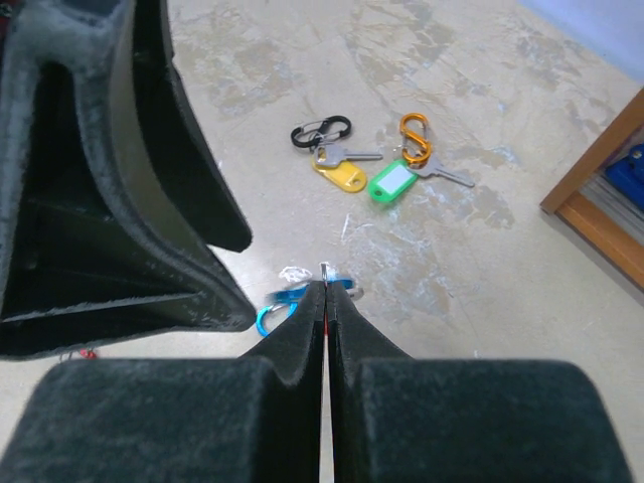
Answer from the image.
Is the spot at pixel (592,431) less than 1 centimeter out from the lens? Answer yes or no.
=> no
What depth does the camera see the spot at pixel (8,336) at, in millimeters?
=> Roughly 101 millimeters from the viewpoint.
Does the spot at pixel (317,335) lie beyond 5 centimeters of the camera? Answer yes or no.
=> yes
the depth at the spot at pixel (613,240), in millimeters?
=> Somewhere near 249 millimeters.
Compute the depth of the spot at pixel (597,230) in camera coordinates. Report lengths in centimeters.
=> That's 25.2 centimeters.
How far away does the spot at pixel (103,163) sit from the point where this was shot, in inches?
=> I'd estimate 2.5 inches.
